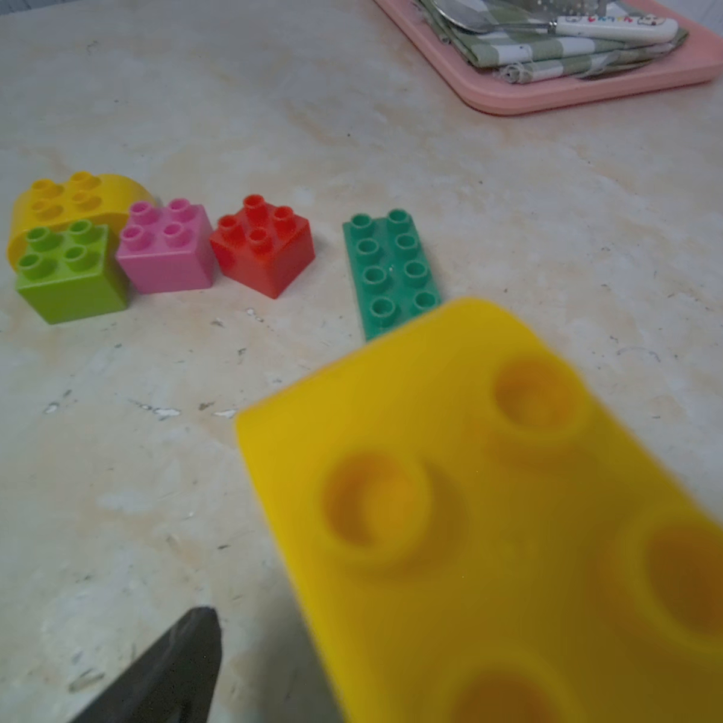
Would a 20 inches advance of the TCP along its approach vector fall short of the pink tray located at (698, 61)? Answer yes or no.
no
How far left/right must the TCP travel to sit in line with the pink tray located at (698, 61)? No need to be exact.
About 21 centimeters right, I think.
